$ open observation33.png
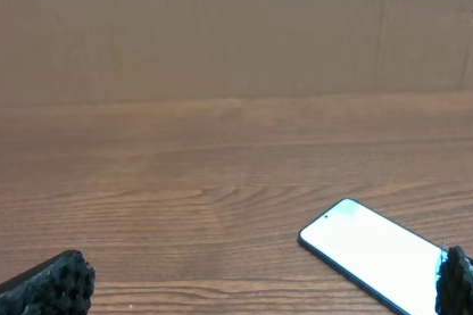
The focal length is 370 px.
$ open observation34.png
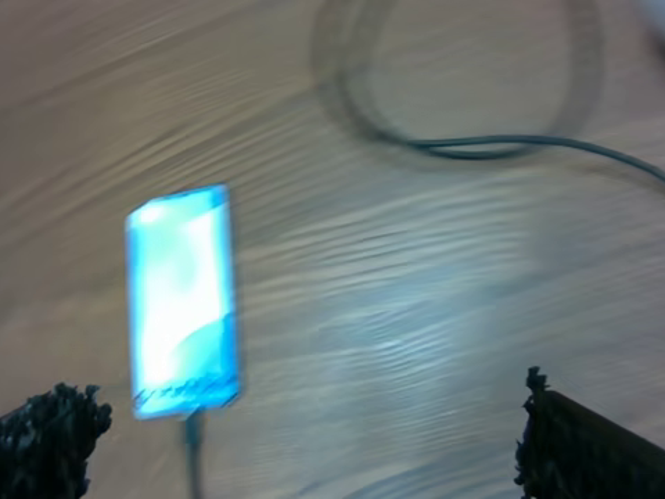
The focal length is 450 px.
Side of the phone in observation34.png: left.
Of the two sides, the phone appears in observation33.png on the right.
